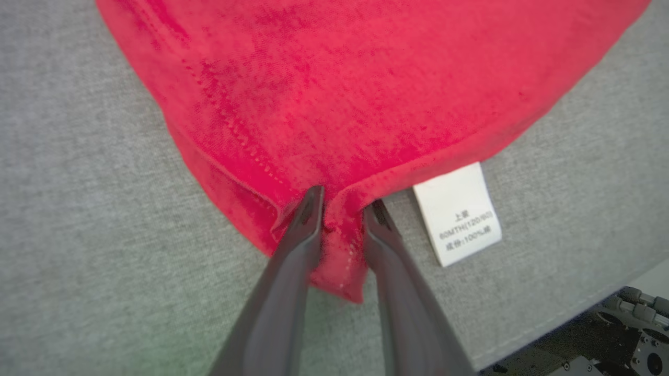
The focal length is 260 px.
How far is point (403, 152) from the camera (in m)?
0.09
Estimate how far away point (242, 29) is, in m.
0.09
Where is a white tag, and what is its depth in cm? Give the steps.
Location: (453, 199)
Edge pixels: (446, 174), (472, 253)
Size in the image = sqrt((472 - 446)**2 + (253 - 174)**2) = 83 px
Actual size ~ 3.0 cm
Depth = focal length * actual size / size in the image = 260 * 3.0 / 83 = 9.4 cm
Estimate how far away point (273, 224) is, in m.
0.09
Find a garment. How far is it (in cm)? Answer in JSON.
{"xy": [352, 95], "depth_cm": 9.1}
